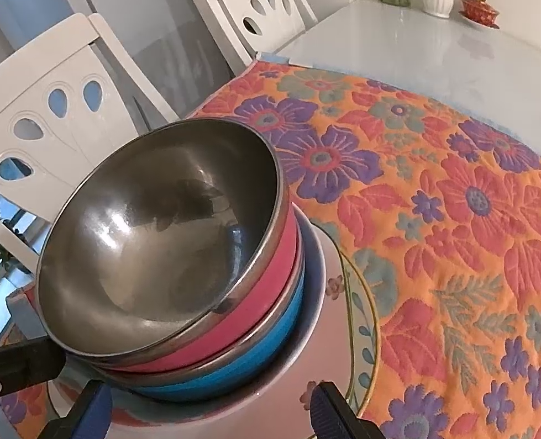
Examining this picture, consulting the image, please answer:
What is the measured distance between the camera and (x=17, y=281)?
122.7 centimetres

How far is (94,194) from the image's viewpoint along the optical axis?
0.161 metres

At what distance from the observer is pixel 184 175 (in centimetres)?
16.7

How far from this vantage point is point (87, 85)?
0.468 metres

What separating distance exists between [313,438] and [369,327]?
78 mm

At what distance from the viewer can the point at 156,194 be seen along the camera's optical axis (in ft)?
0.557

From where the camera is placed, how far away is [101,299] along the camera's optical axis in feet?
0.463

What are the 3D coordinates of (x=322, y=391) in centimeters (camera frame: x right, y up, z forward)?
(1.9, -5.5, 10.1)

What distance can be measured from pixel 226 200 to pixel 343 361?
96 mm

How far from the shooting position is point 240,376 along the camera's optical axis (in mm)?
115

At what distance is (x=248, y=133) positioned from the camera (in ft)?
0.478

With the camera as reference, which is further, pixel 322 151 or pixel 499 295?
pixel 322 151

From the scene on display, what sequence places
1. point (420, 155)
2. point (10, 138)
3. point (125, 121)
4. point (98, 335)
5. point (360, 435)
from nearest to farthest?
point (360, 435), point (98, 335), point (420, 155), point (10, 138), point (125, 121)

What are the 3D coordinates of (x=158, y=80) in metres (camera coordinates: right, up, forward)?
(-0.339, 0.476, 1.026)

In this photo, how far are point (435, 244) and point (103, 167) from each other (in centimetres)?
24.2

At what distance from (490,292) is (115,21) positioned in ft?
3.388

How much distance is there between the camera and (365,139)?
1.118ft

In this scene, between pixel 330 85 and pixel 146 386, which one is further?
pixel 330 85

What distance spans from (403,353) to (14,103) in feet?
1.767

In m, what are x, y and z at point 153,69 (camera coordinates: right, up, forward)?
(-0.344, 0.506, 0.990)

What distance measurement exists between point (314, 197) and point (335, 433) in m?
0.222

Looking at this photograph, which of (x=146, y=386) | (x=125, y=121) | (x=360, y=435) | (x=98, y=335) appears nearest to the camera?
(x=360, y=435)
